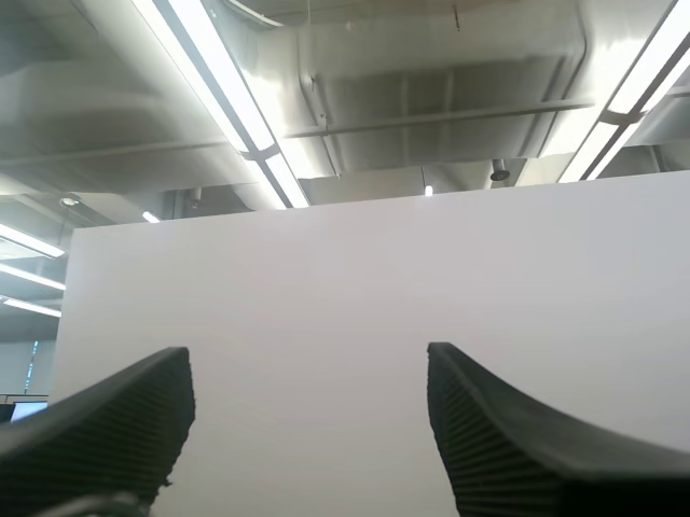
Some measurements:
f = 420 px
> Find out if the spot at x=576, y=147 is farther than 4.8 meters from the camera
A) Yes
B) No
B
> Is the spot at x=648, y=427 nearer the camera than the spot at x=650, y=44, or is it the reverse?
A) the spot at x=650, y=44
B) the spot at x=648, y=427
B
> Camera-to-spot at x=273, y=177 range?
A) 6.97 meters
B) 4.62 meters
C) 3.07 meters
C
